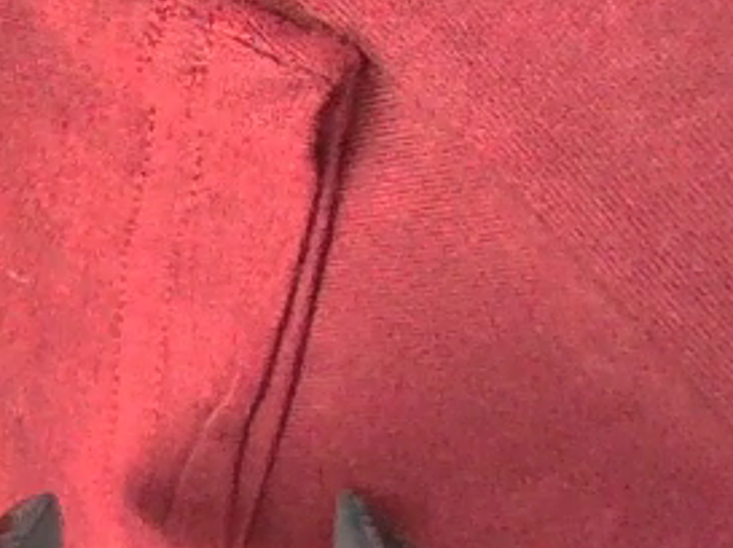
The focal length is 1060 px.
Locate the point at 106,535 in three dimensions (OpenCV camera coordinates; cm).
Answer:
(-4.2, 4.2, 16.5)

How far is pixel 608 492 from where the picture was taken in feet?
0.443

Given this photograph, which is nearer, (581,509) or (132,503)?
(581,509)

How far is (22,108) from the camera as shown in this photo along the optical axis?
5.41 inches

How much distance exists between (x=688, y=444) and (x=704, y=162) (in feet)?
0.113

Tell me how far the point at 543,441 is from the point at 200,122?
58 millimetres

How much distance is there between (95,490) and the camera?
0.528 ft

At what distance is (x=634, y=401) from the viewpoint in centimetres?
12.9

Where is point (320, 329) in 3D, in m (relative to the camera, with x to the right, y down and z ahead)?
(-0.006, 0.007, 0.139)

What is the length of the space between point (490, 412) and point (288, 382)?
2.7 cm

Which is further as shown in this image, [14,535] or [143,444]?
[143,444]

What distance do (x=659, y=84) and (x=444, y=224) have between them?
2.8 centimetres

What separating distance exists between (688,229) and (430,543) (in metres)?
0.057

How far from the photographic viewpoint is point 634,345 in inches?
4.96

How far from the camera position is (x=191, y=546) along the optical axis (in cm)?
16.2

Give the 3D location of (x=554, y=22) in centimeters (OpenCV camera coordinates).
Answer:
(1.9, -2.5, 11.5)

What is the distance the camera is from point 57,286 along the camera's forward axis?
148 mm

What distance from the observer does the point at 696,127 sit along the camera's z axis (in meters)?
0.115

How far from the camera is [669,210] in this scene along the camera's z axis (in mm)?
119

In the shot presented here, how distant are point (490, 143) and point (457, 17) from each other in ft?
0.046

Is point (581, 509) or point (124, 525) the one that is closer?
point (581, 509)
